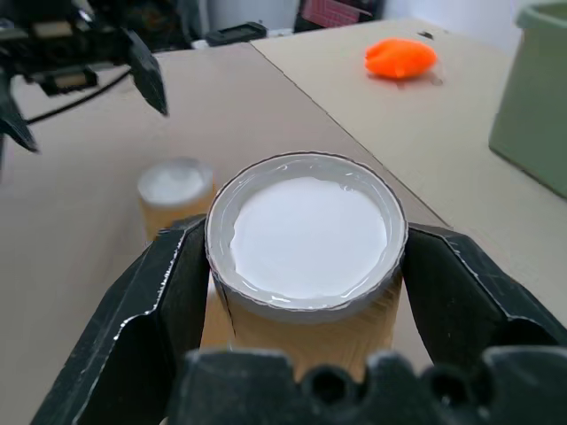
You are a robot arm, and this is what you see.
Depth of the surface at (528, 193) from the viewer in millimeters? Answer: Approx. 376mm.
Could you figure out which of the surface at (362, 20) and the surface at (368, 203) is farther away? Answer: The surface at (362, 20).
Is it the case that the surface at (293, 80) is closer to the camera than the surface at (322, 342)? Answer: No.
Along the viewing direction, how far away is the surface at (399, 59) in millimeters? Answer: Approx. 531mm.
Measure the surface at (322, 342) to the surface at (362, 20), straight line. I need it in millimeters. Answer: Approx. 987mm.
